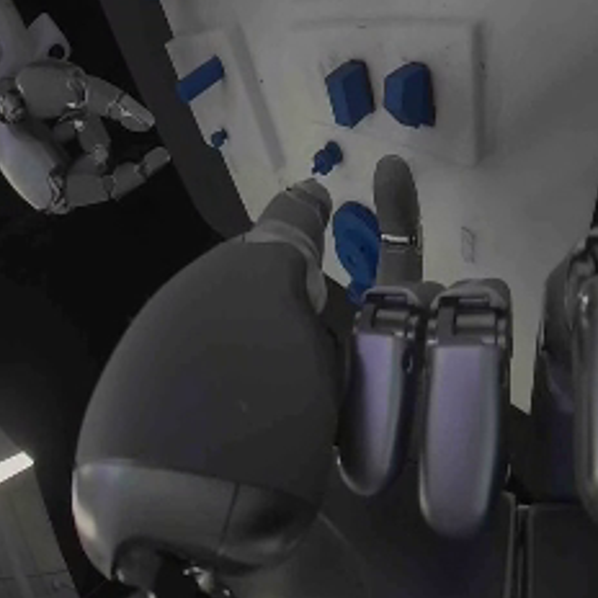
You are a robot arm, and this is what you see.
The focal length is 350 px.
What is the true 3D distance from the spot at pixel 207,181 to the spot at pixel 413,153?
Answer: 0.458 metres
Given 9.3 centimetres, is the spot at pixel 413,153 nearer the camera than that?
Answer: nope
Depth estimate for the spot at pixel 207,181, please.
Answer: 0.563 metres
